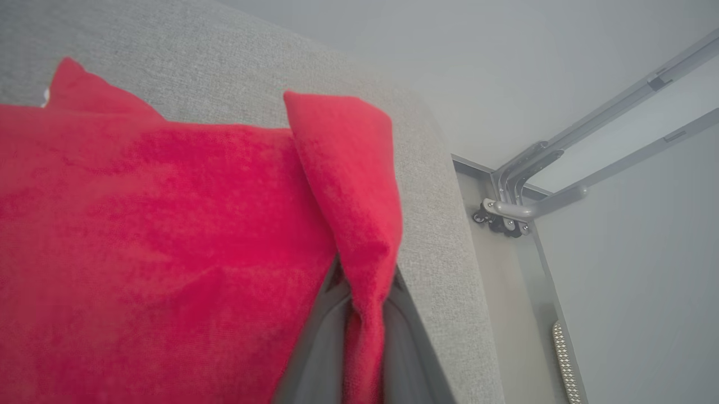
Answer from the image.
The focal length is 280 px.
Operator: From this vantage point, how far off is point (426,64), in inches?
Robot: Estimated at 23.3 inches.
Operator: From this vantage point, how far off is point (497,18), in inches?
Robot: Estimated at 19.7 inches.
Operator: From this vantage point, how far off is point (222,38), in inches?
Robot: Estimated at 8.8 inches.
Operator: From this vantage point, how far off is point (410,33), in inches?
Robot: Estimated at 21.2 inches.
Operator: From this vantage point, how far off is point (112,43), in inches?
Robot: Estimated at 6.8 inches.
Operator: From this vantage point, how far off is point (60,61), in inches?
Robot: Estimated at 5.9 inches.
